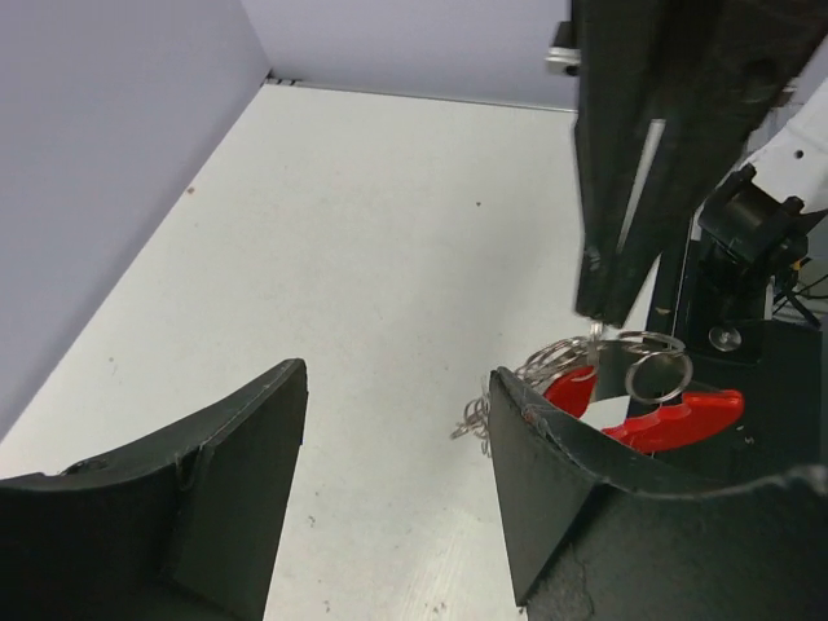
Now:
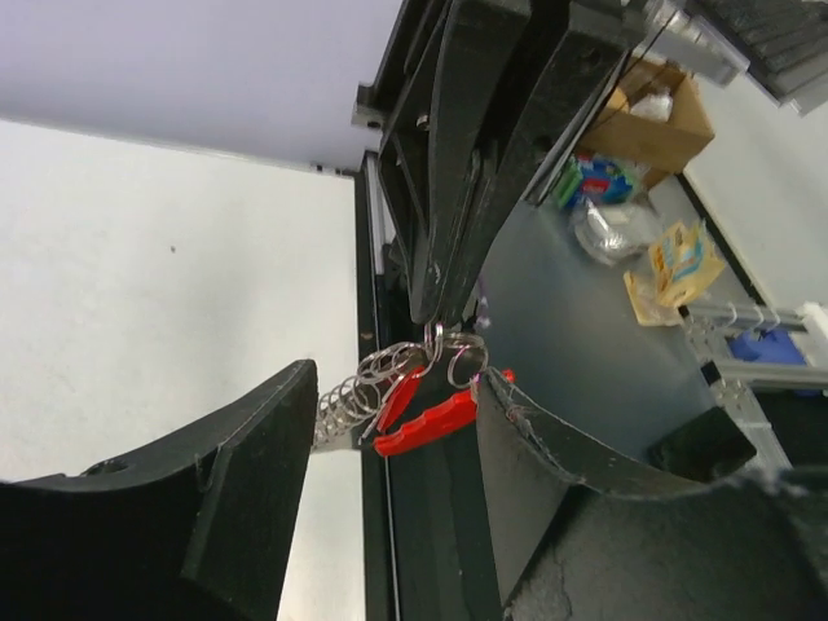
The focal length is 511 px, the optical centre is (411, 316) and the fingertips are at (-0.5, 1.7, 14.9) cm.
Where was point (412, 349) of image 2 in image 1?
[576, 346]
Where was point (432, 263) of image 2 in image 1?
[588, 244]
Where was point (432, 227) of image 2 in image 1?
[588, 198]
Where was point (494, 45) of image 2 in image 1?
out of view
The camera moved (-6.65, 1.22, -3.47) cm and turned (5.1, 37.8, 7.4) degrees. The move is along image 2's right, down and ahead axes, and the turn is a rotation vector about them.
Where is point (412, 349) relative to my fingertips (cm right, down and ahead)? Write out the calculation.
In image 1: (576, 346)
Lens distortion: small
Corrected for the turn = (576, 346) rotated by (-5.1, -37.8, -7.4) degrees = (233, 395)
Disparity in x = 233 − 412 = -179 px
Pixels from centre = 233 − 411 = -178 px
Depth = (focal length × move right − pixels from centre × move ahead) ÷ disparity = (511 × (-6.65) − (-178) × (-3.47)) ÷ (-179) = (-3398.15 − 617.66) ÷ (-179) = -4015.81 ÷ (-179) = 22.4 cm
Right of the camera = (x − centre x) × depth ÷ focal length = (412 − 411) × 22.4 ÷ 511 = 0.0 cm
Down from the camera = (y − centre y) × depth ÷ focal length = (349 − 316) × 22.4 ÷ 511 = 1.4 cm
Offset = (right, down, depth) − fingertips = (0.0, 1.4, 22.4) − (-0.5, 1.7, 14.9) = (0.5, -0.3, 7.5) cm
Between the fingers? no
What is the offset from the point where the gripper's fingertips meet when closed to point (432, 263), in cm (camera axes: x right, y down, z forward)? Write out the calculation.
In image 1: (588, 244)
Lens distortion: small
Corrected for the turn = (588, 244) rotated by (-5.1, -37.8, -7.4) degrees = (231, 292)
Disparity in x = 231 − 432 = -201 px
Pixels from centre = 231 − 411 = -180 px
Depth = (focal length × move right − pixels from centre × move ahead) ÷ disparity = (511 × (-6.65) − (-180) × (-3.47)) ÷ (-201) = (-3398.15 − 624.6) ÷ (-201) = -4022.75 ÷ (-201) = 20.0 cm
Right of the camera = (x − centre x) × depth ÷ focal length = (432 − 411) × 20.0 ÷ 511 = 0.8 cm
Down from the camera = (y − centre y) × depth ÷ focal length = (263 − 316) × 20.0 ÷ 511 = -2.1 cm
Offset = (right, down, depth) − fingertips = (0.8, -2.1, 20.0) − (-0.5, 1.7, 14.9) = (1.3, -3.8, 5.1) cm
Between the fingers? no
